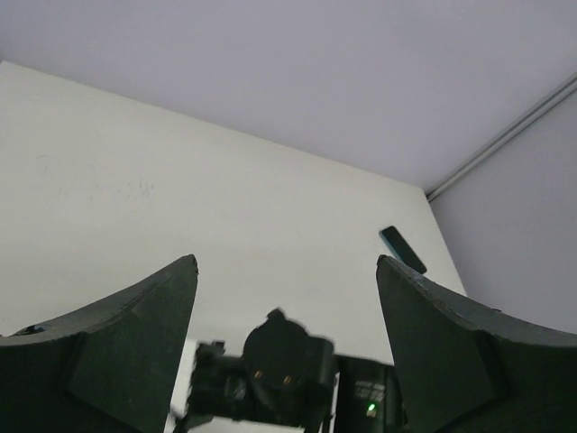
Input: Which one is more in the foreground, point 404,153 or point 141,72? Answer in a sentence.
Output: Between point 404,153 and point 141,72, the one more in the foreground is point 141,72.
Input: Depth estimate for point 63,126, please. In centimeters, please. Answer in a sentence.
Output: Point 63,126 has a depth from the camera of 62.4 cm.
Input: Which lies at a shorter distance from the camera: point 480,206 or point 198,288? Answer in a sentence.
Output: Of the two, point 480,206 and point 198,288, the one nearest the camera is point 198,288.
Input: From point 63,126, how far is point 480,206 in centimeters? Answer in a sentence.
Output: Point 480,206 lies at a distance from point 63,126 of about 103.5 cm.
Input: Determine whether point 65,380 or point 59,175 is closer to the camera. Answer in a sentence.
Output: Of point 65,380 and point 59,175, the camera is closer to point 65,380.
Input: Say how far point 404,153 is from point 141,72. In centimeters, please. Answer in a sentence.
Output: The Euclidean distance from point 404,153 to point 141,72 measures 69.1 cm.
